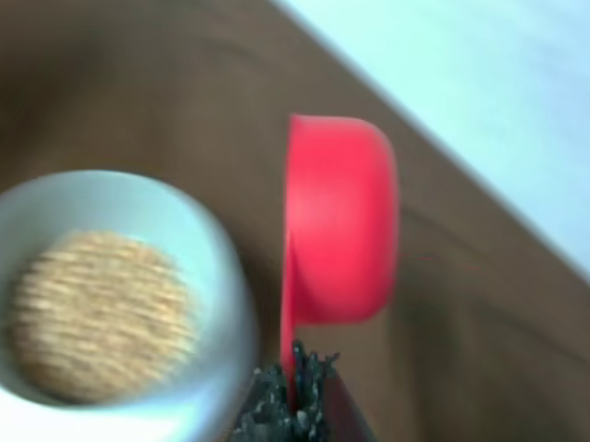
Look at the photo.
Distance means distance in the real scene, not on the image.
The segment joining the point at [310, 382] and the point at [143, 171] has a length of 312 mm.
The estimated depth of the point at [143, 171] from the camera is 367 mm.
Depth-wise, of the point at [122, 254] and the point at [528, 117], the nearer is the point at [122, 254].
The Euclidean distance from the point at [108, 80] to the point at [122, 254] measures 196 mm.
